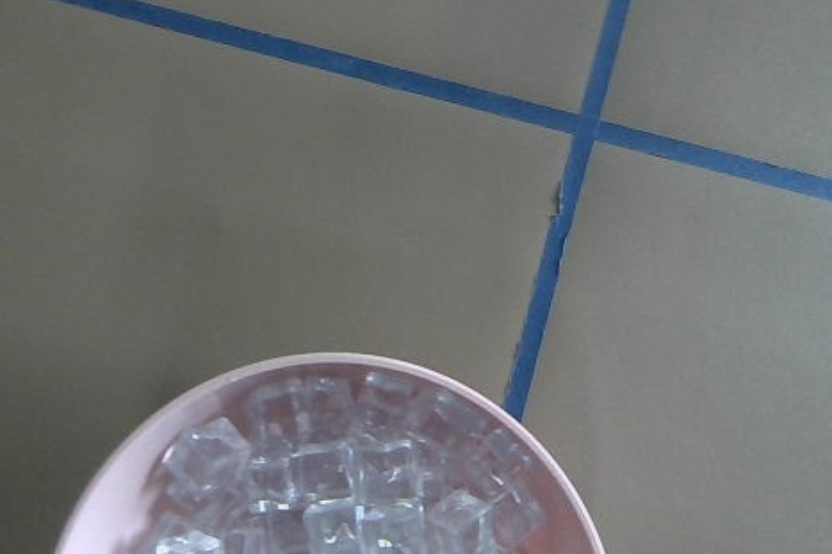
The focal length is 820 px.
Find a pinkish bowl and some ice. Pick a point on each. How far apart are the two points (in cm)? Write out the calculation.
Pinkish bowl: at (123, 499), depth ≈ 31.8 cm
Ice: at (207, 458), depth ≈ 32.7 cm
Offset in the image plane ≈ 3.3 cm
Depth offset = 32.7 - 31.8 = 0.9 cm
Distance = √(offset in the image plane² + depth offset²) = √(3.3² + 0.9²) = 3.4 cm
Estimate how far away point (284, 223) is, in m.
0.396
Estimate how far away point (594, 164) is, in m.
0.396
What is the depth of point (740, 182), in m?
0.395
